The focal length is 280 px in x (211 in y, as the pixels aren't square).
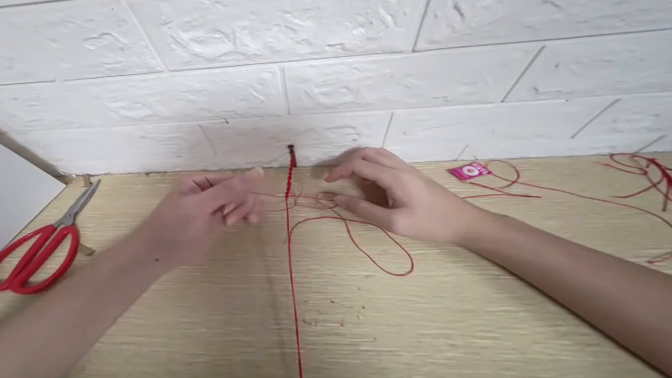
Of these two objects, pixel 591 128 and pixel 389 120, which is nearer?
pixel 389 120

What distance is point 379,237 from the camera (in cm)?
32.4

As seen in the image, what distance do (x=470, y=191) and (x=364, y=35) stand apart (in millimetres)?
253

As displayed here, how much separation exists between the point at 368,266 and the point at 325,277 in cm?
4.3

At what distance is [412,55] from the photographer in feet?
0.723

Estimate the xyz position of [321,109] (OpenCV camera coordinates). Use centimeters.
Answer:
(-1.3, -10.1, 26.8)

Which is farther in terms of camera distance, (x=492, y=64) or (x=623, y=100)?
(x=623, y=100)

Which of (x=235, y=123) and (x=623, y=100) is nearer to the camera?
(x=235, y=123)

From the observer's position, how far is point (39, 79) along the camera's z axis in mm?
181

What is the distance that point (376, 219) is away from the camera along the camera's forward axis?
0.951 feet

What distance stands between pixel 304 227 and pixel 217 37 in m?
0.254

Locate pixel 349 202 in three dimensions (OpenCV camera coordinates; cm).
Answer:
(1.1, 1.6, 30.7)

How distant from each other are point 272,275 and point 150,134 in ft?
0.755

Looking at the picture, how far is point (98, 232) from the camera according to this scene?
11.95 inches

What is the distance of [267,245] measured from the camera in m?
0.310

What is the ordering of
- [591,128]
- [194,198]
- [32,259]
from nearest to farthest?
[194,198] → [32,259] → [591,128]

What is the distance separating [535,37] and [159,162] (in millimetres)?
405

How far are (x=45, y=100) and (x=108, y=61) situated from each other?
104 millimetres

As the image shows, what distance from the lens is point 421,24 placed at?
0.193 meters

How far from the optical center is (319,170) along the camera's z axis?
375 mm

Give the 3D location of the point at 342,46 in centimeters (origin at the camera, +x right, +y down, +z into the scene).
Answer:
(0.7, -14.2, 19.9)

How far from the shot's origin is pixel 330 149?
1.110 feet

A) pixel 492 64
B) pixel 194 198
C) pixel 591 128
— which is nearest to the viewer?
pixel 194 198
